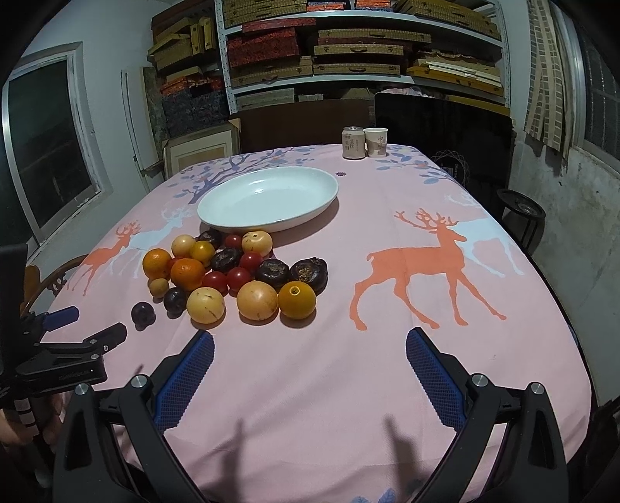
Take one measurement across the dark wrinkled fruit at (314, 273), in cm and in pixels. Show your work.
Actual size ≈ 4.1 cm
Endpoints: (295, 263), (327, 281)
Size in the image = √((327 - 295)² + (281 - 263)²) = 37 px
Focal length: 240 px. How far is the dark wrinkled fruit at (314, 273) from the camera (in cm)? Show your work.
Distance from the camera = focal length · actual size / size in the image = 240 · 4.1 / 37 = 26.6 cm
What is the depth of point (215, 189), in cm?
44.9
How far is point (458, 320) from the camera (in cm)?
20.8
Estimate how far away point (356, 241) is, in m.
0.328
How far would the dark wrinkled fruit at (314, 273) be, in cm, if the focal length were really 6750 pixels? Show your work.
Distance from the camera = focal length · actual size / size in the image = 6750 · 4.1 / 37 = 748.0 cm
